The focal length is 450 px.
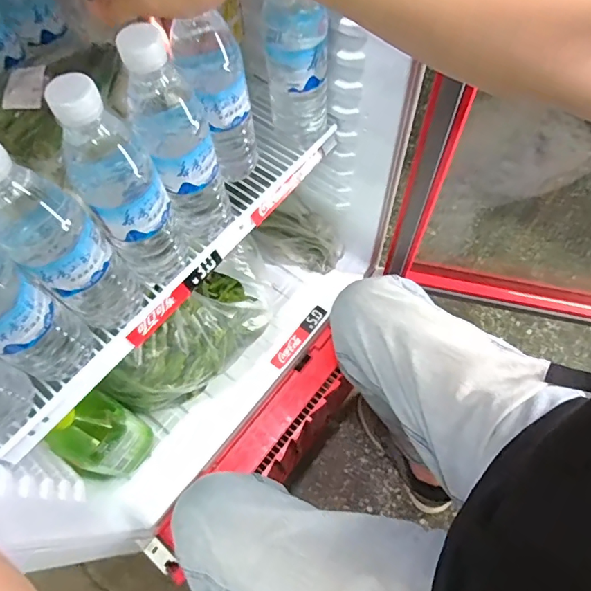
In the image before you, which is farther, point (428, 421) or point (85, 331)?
point (428, 421)

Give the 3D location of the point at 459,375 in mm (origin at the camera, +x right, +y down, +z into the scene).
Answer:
(198, 96, 547)

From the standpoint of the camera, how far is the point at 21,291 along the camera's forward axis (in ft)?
1.091

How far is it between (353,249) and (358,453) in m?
0.492

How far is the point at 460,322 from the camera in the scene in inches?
24.18

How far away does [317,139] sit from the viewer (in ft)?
1.790

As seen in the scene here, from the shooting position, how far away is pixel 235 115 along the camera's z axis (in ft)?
1.437

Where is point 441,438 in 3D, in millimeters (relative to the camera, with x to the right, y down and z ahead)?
(180, 177, 562)

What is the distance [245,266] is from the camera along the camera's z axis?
0.644 meters

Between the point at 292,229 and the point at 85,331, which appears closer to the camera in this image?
the point at 85,331

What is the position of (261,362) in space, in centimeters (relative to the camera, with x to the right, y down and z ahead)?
(-5.6, 11.0, 73.9)

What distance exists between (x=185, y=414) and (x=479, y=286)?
52.3 centimetres

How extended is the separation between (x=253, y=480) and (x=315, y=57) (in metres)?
0.507

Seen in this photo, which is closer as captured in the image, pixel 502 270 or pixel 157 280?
pixel 157 280

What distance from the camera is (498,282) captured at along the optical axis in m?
0.770

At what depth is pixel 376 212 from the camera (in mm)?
663

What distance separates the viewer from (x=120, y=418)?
0.567m

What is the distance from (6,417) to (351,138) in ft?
1.553

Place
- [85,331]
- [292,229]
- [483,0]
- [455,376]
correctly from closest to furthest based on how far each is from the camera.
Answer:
1. [483,0]
2. [85,331]
3. [455,376]
4. [292,229]

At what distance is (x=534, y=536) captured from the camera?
382mm

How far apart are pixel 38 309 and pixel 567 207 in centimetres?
132.7

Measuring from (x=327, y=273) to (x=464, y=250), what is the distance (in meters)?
0.573

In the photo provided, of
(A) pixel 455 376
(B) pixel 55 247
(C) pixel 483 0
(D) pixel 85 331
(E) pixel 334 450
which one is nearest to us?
(C) pixel 483 0
